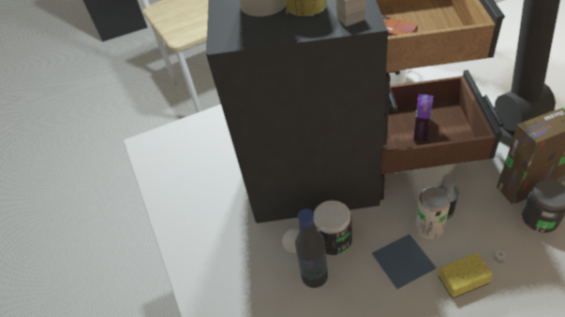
Along the camera's viewing axis, the jar at pixel (546, 206) is 39 inches out.
The range from the camera to the spot at pixel (449, 153) is 42 inches.
In this photo, of the spot at pixel (233, 209) and the can at pixel (432, 212), the one closer to the camera is the can at pixel (432, 212).
From the camera's viewpoint, the farther of the box at pixel (549, 149) and the spot at pixel (68, 107) is the spot at pixel (68, 107).
